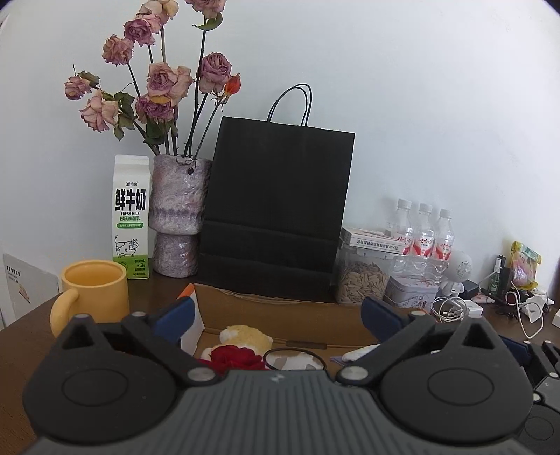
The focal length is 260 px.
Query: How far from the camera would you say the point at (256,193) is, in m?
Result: 0.468
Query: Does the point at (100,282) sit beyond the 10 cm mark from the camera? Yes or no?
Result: Yes
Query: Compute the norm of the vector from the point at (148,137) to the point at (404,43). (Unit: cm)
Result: 66.9
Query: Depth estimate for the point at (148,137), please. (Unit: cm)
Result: 43.4
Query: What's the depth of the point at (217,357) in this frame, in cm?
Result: 16.6
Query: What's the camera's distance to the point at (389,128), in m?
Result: 0.541
